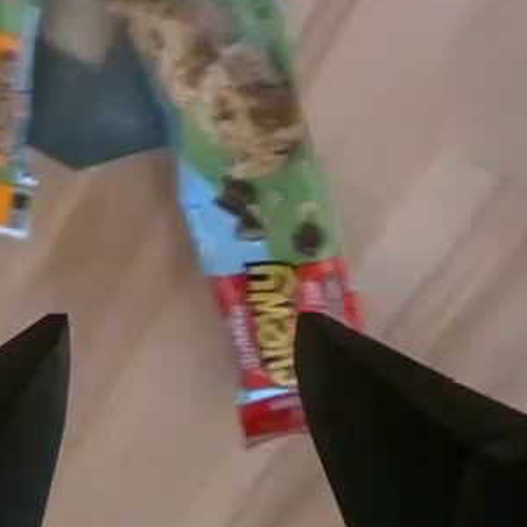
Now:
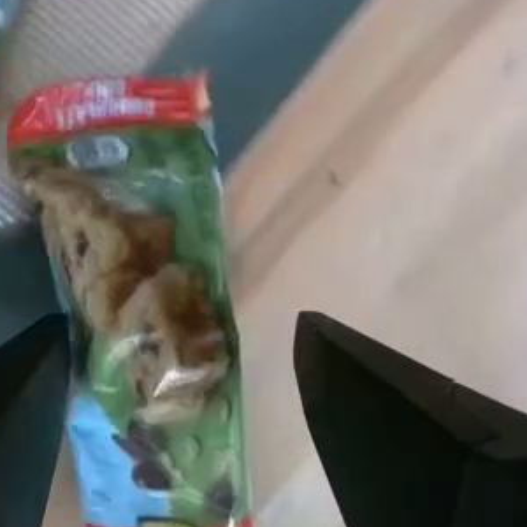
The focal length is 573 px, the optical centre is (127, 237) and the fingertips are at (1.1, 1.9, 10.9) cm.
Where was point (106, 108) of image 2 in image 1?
out of view
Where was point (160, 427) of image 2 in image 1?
[247, 181]
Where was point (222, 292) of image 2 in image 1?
[281, 58]
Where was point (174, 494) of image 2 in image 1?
[269, 240]
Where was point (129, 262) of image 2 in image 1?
[198, 49]
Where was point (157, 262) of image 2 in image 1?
[221, 45]
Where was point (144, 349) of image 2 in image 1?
[223, 119]
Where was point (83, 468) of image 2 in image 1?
[196, 232]
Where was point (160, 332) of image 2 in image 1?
[234, 104]
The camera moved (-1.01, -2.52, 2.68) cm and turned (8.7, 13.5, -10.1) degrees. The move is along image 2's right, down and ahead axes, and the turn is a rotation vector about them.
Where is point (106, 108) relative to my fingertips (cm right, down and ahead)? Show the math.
In image 1: out of view, so can't triangulate
Depth ≈ 10.4 cm
Right of the camera = (x - centre x) · depth / focal length = (106 - 127) · 10.4 / 573 = -0.4 cm
Down from the camera = (y - centre y) · depth / focal length = (108 - 237) · 10.4 / 573 = -2.3 cm
From the fingertips = (right, down, depth) - fingertips = (-0.4, -2.3, 10.4) - (1.1, 1.9, 10.9) = (-1.5, -4.2, -0.5) cm
Between the fingers? no
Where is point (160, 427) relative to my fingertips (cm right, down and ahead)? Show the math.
In image 1: (247, 181)
Lens distortion: small
Corrected for the turn = (247, 181) rotated by (-8.7, -13.5, 10.1) degrees = (111, 278)
Shift in y = 278 - 427 = -149 px
Pixels from centre = 278 - 237 = 41 px
Depth = (focal length · move down - pixels from centre · move ahead) / shift = (573 · (-2.52) - 41 · 2.68) / (-149) = (-1443.96 - 109.88) / (-149) = -1553.84 / (-149) = 10.4 cm
Right of the camera = (x - centre x) · depth / focal length = (160 - 127) · 10.4 / 573 = 0.6 cm
Down from the camera = (y - centre y) · depth / focal length = (427 - 237) · 10.4 / 573 = 3.4 cm
From the fingertips = (right, down, depth) - fingertips = (0.6, 3.4, 10.4) - (1.1, 1.9, 10.9) = (-0.5, 1.5, -0.5) cm
Between the fingers? maybe
